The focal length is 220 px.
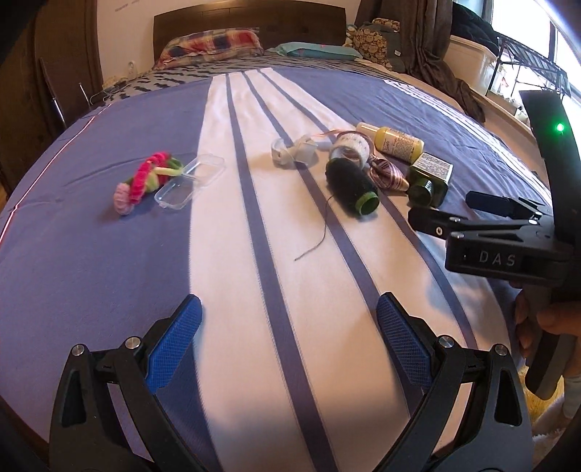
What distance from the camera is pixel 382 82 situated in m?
0.63

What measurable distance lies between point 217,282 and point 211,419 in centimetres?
7.8

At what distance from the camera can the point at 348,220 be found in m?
0.16

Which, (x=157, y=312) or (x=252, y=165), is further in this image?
(x=252, y=165)

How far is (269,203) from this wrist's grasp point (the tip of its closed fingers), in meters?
0.07

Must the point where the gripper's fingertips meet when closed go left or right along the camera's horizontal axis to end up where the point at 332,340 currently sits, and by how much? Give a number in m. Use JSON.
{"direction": "right", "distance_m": 0.021}

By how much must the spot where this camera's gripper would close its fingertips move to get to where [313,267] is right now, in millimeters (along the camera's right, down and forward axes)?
(14, -15, 2)

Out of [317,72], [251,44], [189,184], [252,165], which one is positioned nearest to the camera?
[189,184]

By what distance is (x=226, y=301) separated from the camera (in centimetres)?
11.6

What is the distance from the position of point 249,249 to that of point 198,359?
7.4 centimetres

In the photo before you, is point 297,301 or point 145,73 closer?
point 297,301

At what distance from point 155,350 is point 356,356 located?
3.56 inches

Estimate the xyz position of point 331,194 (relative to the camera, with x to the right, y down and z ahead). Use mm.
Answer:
(33, -33, 179)

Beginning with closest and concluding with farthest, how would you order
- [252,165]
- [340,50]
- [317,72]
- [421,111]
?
[252,165] < [421,111] < [317,72] < [340,50]

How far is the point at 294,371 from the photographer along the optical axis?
92 millimetres

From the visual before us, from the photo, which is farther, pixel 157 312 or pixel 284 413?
pixel 157 312

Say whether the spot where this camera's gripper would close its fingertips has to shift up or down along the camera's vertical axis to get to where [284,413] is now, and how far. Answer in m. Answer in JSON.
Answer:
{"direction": "down", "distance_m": 0.047}

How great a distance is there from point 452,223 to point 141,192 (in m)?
0.23

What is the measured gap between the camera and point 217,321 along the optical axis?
0.11 metres

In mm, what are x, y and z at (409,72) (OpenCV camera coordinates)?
(773, -1054, 1016)

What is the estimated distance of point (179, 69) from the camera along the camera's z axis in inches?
33.60

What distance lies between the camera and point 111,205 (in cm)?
16.3

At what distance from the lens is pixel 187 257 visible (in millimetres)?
134

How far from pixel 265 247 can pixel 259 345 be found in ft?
0.20

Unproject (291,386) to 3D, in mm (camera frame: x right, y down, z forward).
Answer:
(0, 71, 87)

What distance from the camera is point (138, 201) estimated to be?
0.519 feet

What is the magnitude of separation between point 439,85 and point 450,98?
0.495 feet
